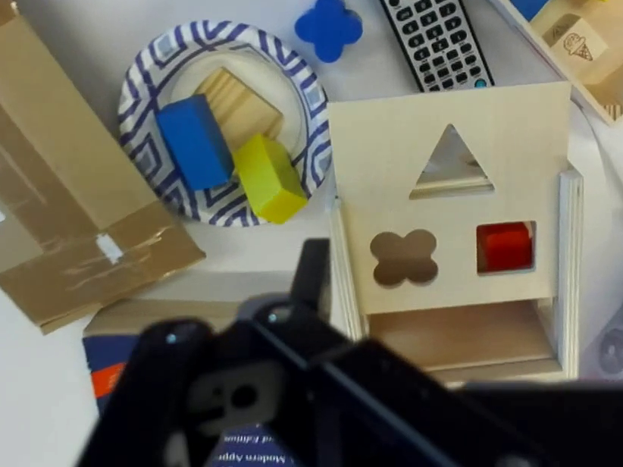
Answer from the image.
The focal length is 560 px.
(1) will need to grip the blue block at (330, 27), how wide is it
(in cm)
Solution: It's about 3.2 cm across.
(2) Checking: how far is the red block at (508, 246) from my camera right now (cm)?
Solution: Close to 32.2 cm.
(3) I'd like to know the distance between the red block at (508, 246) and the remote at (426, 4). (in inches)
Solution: Straight line: 6.6 in.
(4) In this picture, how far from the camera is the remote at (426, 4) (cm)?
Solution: 36.6 cm from the camera.
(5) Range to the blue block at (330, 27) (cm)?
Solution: Maybe 35.3 cm.
